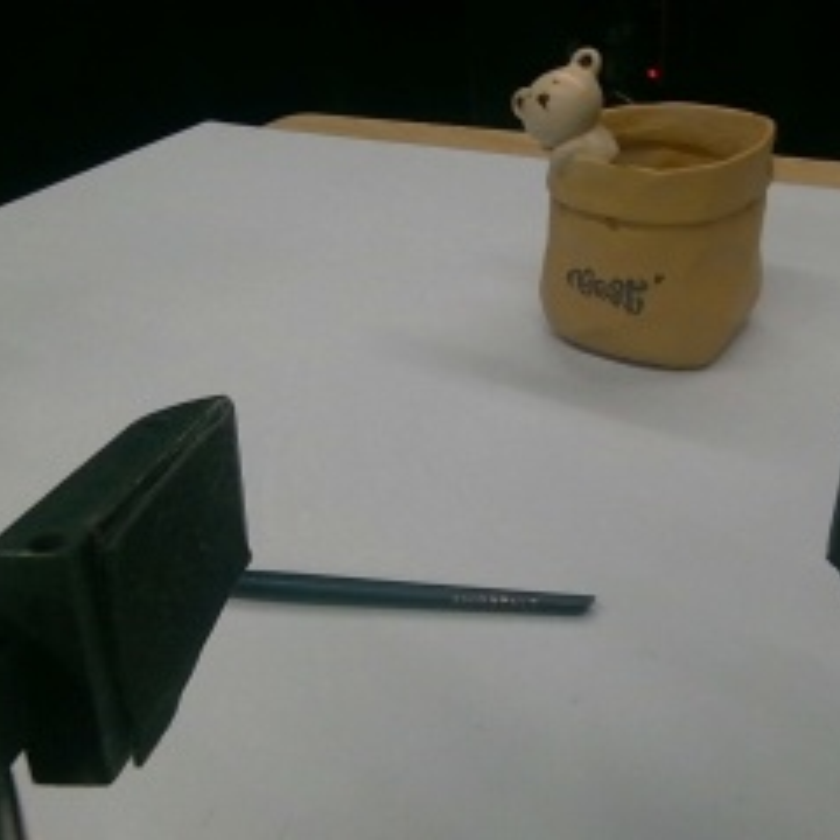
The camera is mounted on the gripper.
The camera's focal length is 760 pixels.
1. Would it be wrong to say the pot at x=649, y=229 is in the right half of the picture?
no
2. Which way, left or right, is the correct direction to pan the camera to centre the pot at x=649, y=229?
right
